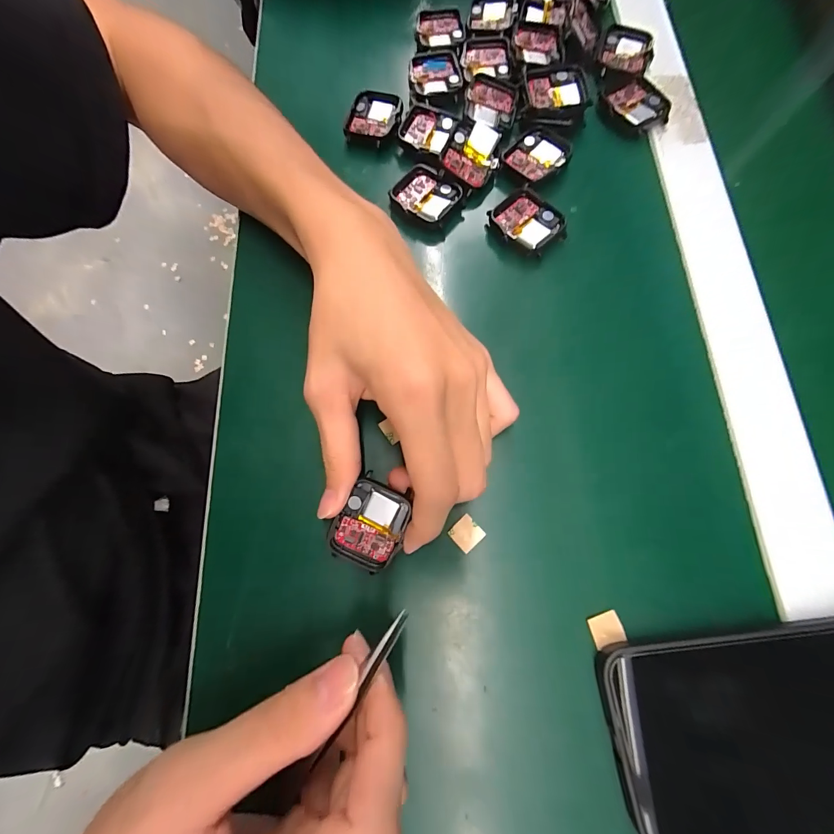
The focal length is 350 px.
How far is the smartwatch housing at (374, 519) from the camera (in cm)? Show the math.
Edges: (392, 488), (353, 562)
Physical size ≈ 4.5 cm
Size in the image = √((392 - 353)² + (562 - 488)²) = 84 px
Depth = focal length · physical size / size in the image = 350 · 4.5 / 84 = 18.8 cm
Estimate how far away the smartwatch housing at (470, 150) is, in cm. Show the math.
Edges: (489, 125), (457, 179)
Physical size ≈ 4.3 cm
Size in the image = √((489 - 457)² + (179 - 125)²) = 63 px
Depth = focal length · physical size / size in the image = 350 · 4.3 / 63 = 23.9 cm
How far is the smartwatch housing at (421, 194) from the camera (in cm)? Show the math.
Edges: (404, 175), (449, 214)
Physical size ≈ 4.0 cm
Size in the image = √((449 - 404)² + (214 - 175)²) = 60 px
Depth = focal length · physical size / size in the image = 350 · 4.0 / 60 = 23.3 cm
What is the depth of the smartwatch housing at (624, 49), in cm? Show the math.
Edges: (597, 53), (653, 53)
Physical size ≈ 4.1 cm
Size in the image = 653 - 597 = 56 px
Depth = focal length · physical size / size in the image = 350 · 4.1 / 56 = 25.6 cm
